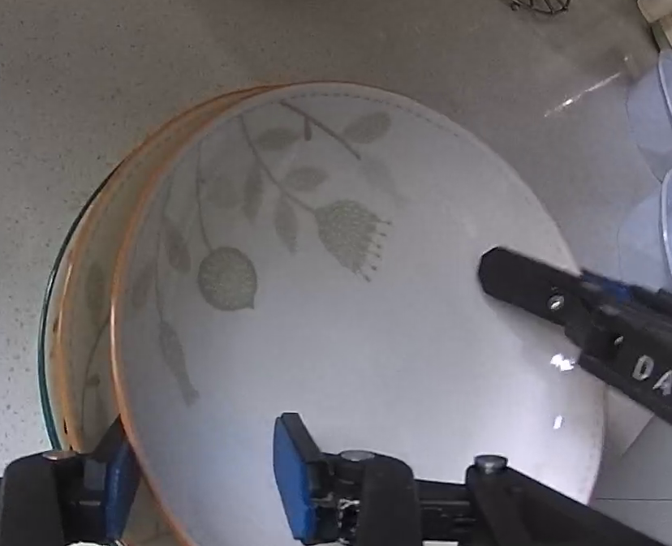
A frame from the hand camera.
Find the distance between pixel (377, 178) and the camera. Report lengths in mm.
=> 199 millimetres
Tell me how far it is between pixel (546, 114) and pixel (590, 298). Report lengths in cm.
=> 21.4 centimetres
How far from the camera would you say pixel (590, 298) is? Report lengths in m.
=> 0.184 metres
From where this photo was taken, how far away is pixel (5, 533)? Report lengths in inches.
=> 2.6 inches
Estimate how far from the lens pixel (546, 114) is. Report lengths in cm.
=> 36.2 centimetres
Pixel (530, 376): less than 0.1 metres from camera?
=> No
